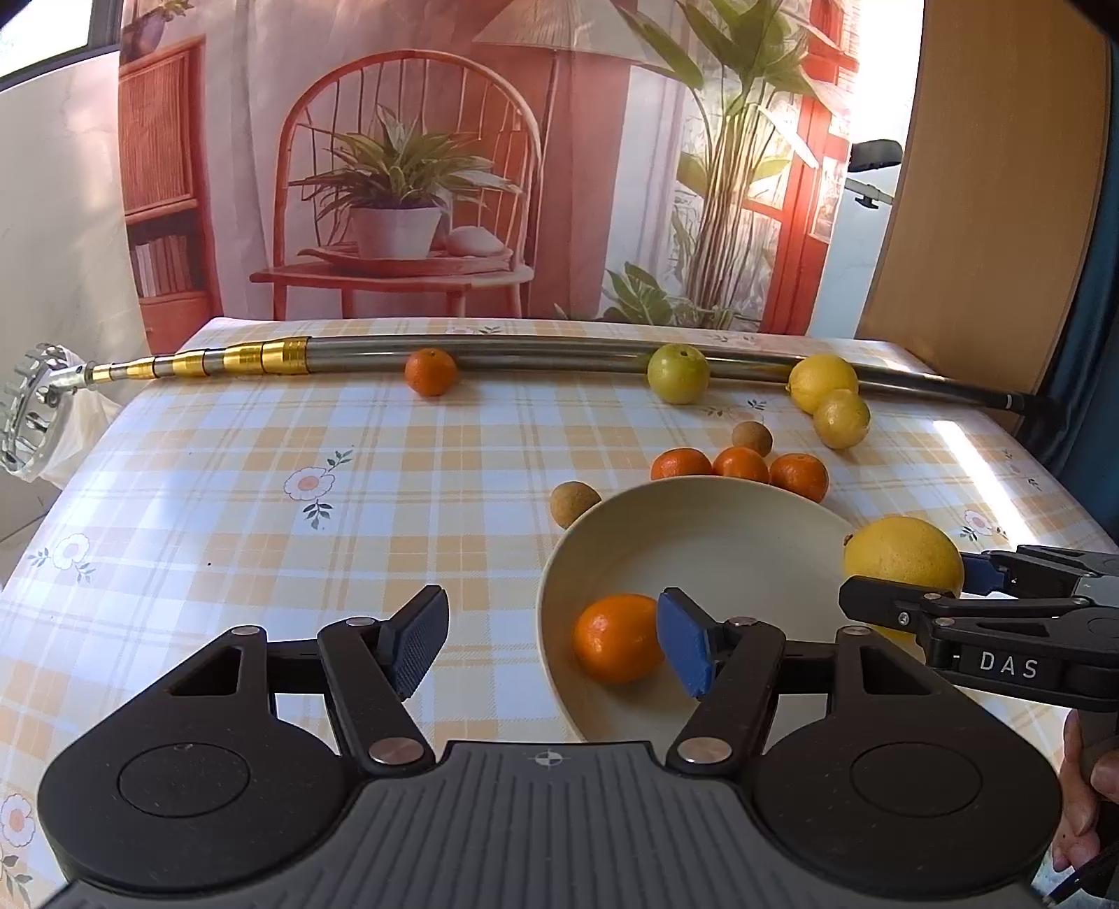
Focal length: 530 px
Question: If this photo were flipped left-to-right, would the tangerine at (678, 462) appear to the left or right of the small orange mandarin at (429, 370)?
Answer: Left.

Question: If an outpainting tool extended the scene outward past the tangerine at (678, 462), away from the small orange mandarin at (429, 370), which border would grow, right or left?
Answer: Right.

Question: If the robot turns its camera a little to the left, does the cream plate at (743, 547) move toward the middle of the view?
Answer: No.

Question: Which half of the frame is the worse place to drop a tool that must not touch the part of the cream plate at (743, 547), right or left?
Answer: Right.

